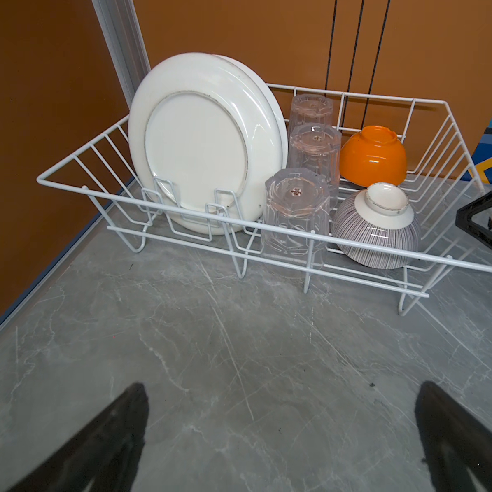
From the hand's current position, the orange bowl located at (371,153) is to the right.
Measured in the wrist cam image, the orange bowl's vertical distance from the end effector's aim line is 1.0 cm up.
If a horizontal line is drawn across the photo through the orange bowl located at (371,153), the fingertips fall below it.
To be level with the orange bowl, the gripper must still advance 36.8 cm.
